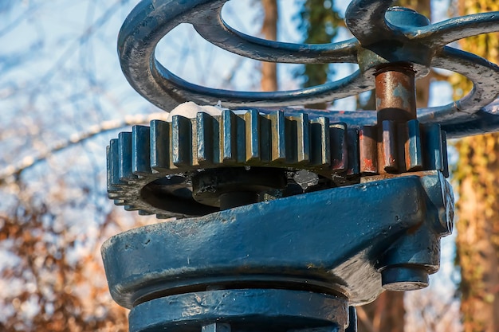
Query: Are the camera and the gear tooth seen at (228, 137) separated by more than 3 meters? Answer yes or no.
Result: No.
Query: Estimate, in the real 3D scene, the distance from the rusty metal shaft seen at (395, 93) to the gear tooth seen at (228, 137). A rough figure will do.
Result: 0.2 meters.
Query: The rusty metal shaft is less than 0.6 meters from camera, true? Answer yes or no.
Result: No.
Query: How far does the surface at (303, 200) lie from the point of view of this shot? A rough figure will do.
Result: 1.2 meters.
